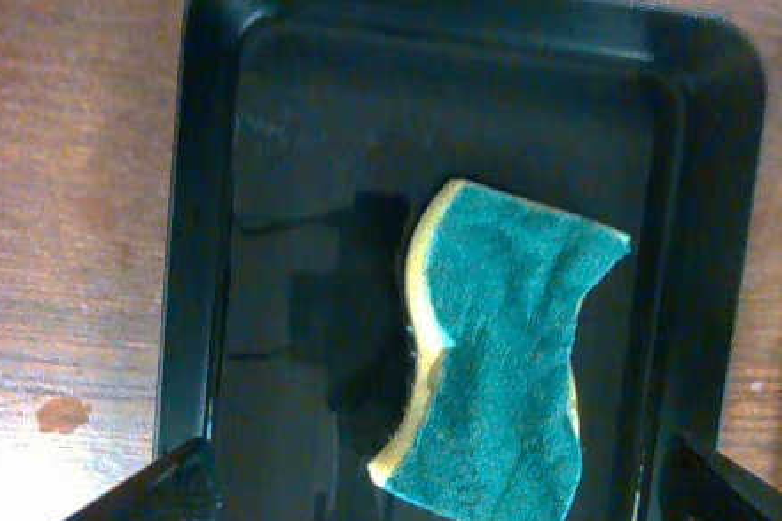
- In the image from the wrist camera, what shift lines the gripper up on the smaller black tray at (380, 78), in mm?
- That's 23 millimeters to the left and 39 millimeters up.
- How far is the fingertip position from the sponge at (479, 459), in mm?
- Around 107 millimeters to the sponge.
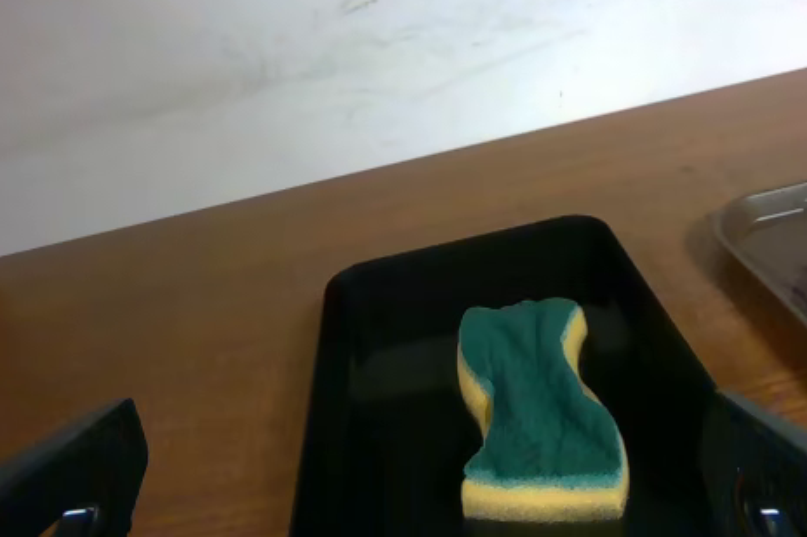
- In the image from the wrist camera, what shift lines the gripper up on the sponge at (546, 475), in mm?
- That's 50 millimeters to the right and 121 millimeters down.
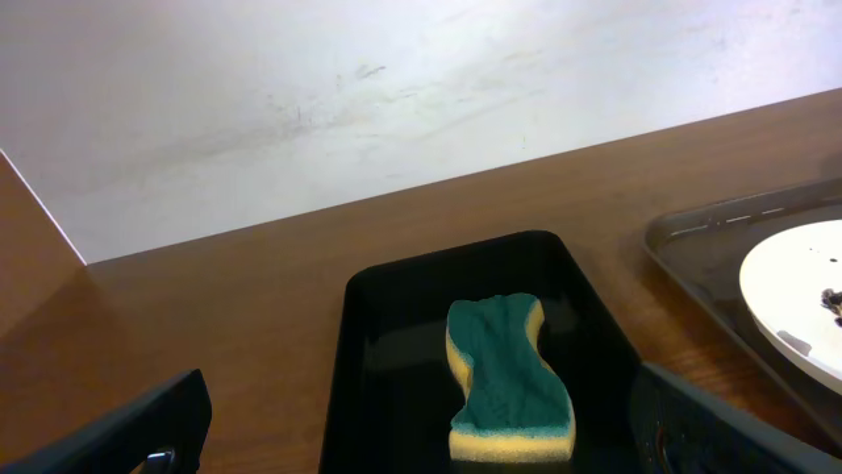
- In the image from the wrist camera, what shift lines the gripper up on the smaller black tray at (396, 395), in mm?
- That's 18 millimeters to the left and 167 millimeters down.
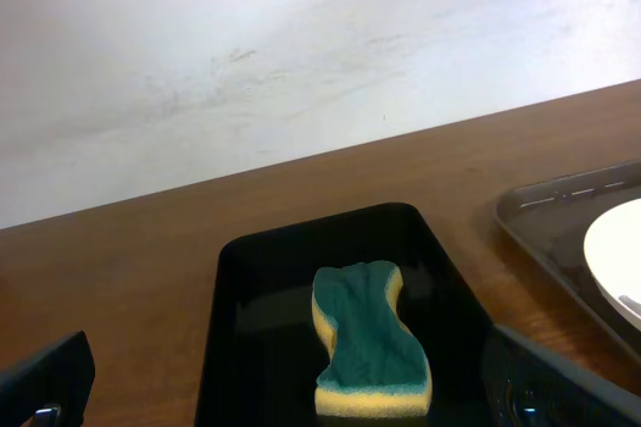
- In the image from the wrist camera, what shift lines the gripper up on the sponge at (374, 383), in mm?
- That's 50 millimeters to the right and 120 millimeters down.
